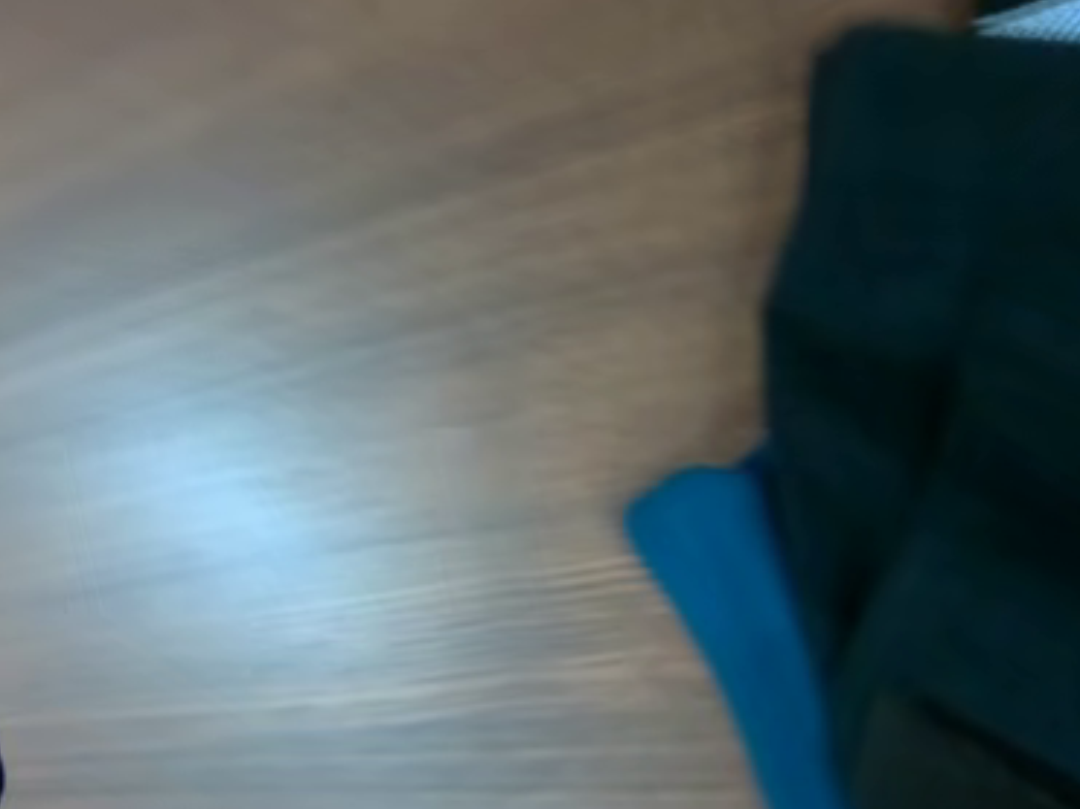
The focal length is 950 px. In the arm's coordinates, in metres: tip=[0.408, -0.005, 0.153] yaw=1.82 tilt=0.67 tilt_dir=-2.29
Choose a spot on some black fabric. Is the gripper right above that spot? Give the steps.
Black fabric: at (1066, 321)
Spot straight below the gripper: (686, 593)
Offset right in the image ~ 0.082 m
Offset up in the image ~ 0.061 m
Image right, in the arm's axes = (cos(yaw), sin(yaw)) = (cos(1.82), sin(1.82)) = (-0.247, 0.969)
Image up, in the arm's axes = (-sin(yaw), cos(yaw)) = (-0.969, -0.247)
Move = offset right * image right + offset up * image up = 0.082 * (-0.247, 0.969) + 0.061 * (-0.969, -0.247) = (-0.079, 0.064) m
Target = tip + move = (0.408, -0.005) + (-0.079, 0.064) = (0.329, 0.059) m
Distance to move = sqrt((-0.079)**2 + 0.064**2) = 0.102 m
Lined up (within 0.02 m)? 0.102 >= 0.02, so no
